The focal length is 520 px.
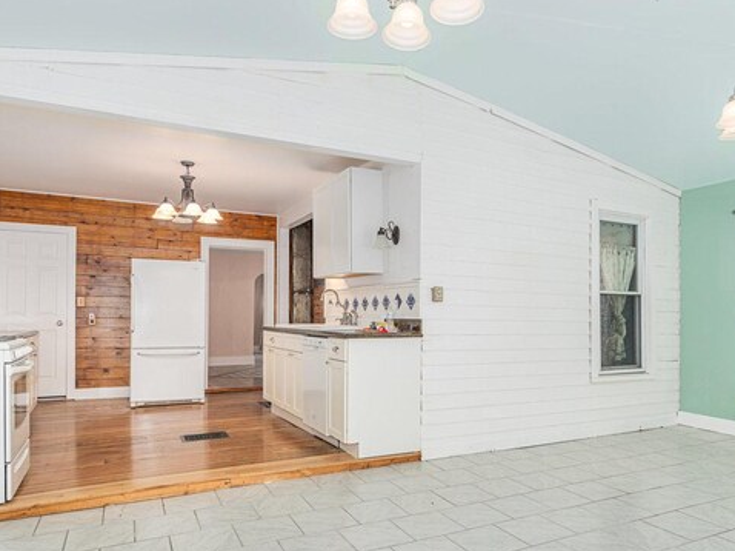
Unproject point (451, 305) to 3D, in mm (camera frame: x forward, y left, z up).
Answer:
(4108, -665, -243)

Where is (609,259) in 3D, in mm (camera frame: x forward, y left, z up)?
(5065, -2378, 152)

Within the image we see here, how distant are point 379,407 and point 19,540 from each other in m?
2.21

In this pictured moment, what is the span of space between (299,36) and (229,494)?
9.34 ft

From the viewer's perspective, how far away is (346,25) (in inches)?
83.2

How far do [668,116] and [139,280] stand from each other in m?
5.50

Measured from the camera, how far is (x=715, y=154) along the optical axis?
444 cm

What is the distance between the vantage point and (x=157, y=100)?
11.0ft

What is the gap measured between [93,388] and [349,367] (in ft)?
14.5

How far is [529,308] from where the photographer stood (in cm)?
443

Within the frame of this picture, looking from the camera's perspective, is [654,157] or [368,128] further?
[654,157]

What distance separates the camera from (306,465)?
11.8 ft

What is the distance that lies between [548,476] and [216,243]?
5.35 m

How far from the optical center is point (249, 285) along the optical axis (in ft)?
36.4

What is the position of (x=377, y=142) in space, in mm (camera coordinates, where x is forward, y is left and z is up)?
(3994, -81, 983)

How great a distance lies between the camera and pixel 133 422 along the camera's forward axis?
201 inches

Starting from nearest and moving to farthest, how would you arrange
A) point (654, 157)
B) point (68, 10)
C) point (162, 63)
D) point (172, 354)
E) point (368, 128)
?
point (68, 10) → point (162, 63) → point (368, 128) → point (654, 157) → point (172, 354)

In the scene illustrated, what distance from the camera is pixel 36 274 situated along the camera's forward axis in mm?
6485

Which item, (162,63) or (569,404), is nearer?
(162,63)

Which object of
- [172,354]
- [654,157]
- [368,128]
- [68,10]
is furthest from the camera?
[172,354]

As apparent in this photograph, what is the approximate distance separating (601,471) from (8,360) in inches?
151

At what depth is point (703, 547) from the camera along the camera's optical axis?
7.87 ft

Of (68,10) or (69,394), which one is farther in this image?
(69,394)
